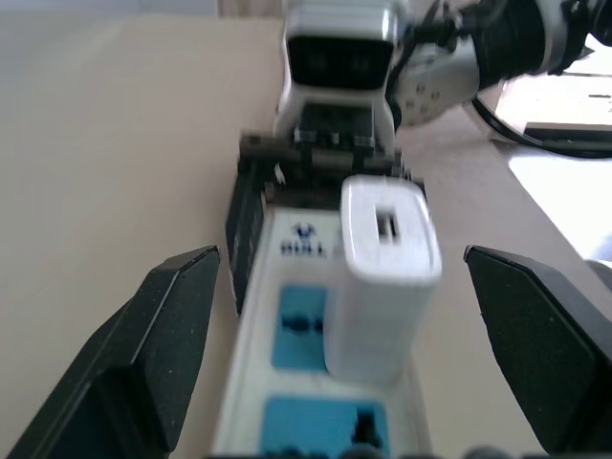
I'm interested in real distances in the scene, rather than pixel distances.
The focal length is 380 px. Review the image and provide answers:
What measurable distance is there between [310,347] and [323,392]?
15 mm

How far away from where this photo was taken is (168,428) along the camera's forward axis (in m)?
0.068

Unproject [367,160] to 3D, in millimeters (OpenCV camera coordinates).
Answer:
(29, -34, 179)

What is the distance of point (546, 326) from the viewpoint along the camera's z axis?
70 mm

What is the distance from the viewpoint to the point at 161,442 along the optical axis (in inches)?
2.67

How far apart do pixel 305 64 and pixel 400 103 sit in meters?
0.104

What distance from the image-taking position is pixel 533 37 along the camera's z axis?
0.223 metres

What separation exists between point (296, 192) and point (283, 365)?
90 millimetres

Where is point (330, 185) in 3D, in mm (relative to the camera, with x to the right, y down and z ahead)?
(12, -22, 186)

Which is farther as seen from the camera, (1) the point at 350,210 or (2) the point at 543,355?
(1) the point at 350,210

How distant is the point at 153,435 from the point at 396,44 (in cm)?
14.7

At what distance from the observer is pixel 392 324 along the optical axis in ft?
0.316

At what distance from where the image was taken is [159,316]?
0.218 feet

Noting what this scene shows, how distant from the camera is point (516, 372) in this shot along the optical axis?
8.0 centimetres

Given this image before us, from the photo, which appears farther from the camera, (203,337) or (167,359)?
(203,337)

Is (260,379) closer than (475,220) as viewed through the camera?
Yes

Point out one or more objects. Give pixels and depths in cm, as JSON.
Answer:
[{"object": "charger", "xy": [386, 259], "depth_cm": 9.0}]

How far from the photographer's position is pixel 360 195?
10.8 cm
